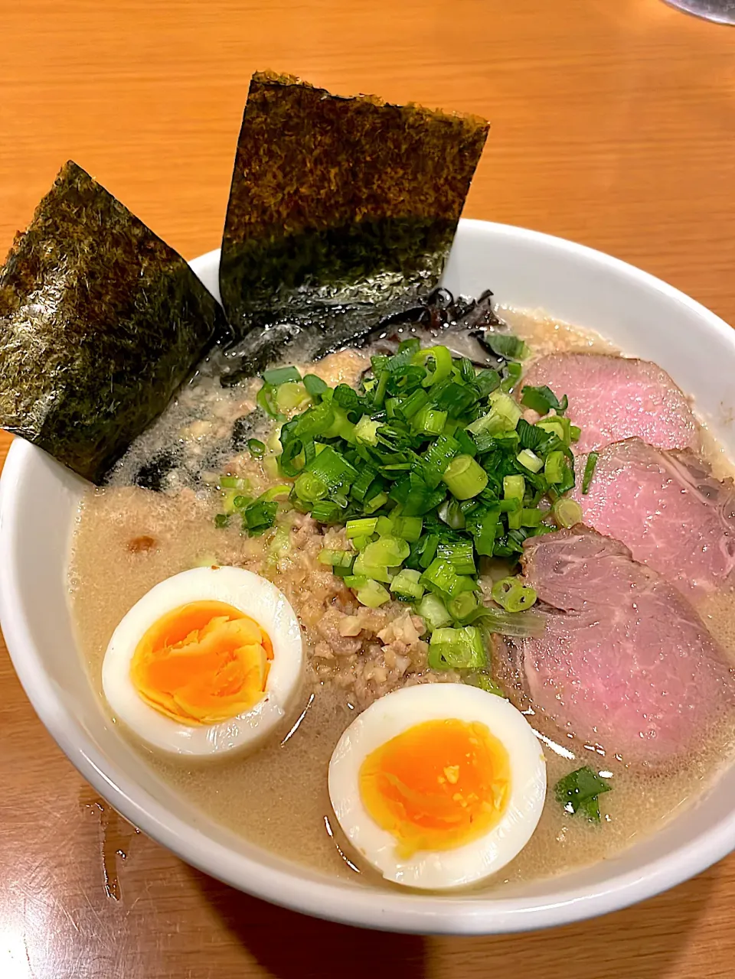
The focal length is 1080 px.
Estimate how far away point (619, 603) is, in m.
0.260
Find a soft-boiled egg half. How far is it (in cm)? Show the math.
Pixel: (439, 785)
Opposite edges: (331, 801), (545, 768)
Apparent span = sqrt((545 - 331)**2 + (801 - 768)**2) = 217 px
Real span ~ 4.6 cm
Depth = focal length * real span / apparent span = 1080 * 4.6 / 217 = 22.9 cm
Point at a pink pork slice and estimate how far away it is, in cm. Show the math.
Pixel: (618, 398)
Opposite edges: (529, 367), (696, 430)
Apparent span = sqrt((696 - 529)**2 + (430 - 367)**2) = 178 px
Real span ~ 5.1 cm
Depth = focal length * real span / apparent span = 1080 * 5.1 / 178 = 30.9 cm
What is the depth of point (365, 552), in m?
0.264
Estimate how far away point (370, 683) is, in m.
0.254
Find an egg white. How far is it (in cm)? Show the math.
Pixel: (398, 723)
Opposite edges: (329, 783), (545, 785)
Apparent span = sqrt((545 - 329)**2 + (785 - 783)**2) = 216 px
Real span ~ 4.6 cm
Depth = focal length * real span / apparent span = 1080 * 4.6 / 216 = 23.0 cm
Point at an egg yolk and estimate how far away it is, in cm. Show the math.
Pixel: (436, 785)
Opposite edges: (366, 807), (508, 762)
Apparent span = sqrt((508 - 366)**2 + (807 - 762)**2) = 149 px
Real span ~ 3.1 cm
Depth = focal length * real span / apparent span = 1080 * 3.1 / 149 = 22.5 cm
